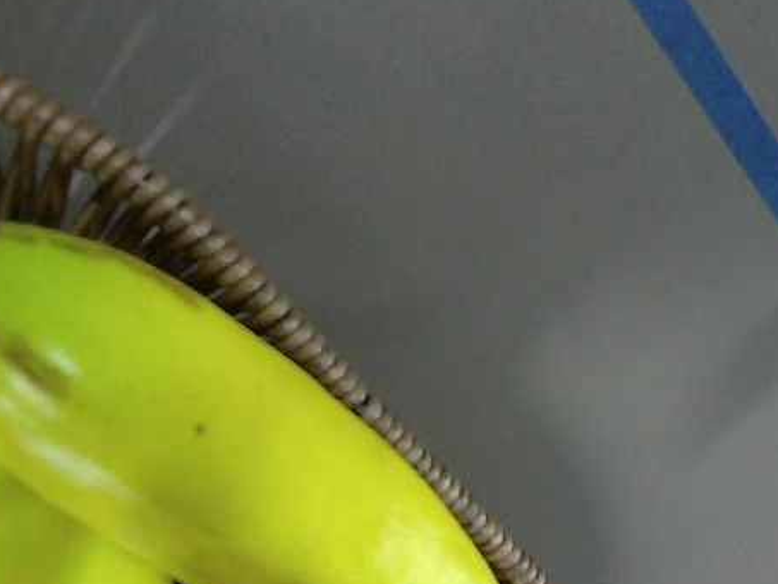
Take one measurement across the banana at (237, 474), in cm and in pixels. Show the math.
True size ≈ 3.5 cm
Opposite edges: (163, 569), (312, 380)
Size in the image = √((312 - 163)² + (569 - 380)²) = 241 px
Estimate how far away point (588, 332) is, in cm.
20.0
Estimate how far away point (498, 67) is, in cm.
17.5
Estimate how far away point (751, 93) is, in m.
0.19
